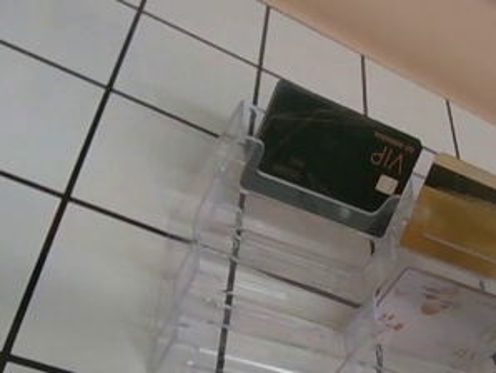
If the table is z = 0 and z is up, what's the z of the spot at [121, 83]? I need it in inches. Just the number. 0.0
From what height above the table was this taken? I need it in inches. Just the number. 11.0
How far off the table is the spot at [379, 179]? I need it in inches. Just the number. 3.8
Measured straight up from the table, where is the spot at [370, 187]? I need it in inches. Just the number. 3.7
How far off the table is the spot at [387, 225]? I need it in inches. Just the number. 3.2
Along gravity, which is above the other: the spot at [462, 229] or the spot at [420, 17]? spot at [462, 229]
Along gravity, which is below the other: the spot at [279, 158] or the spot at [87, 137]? spot at [87, 137]
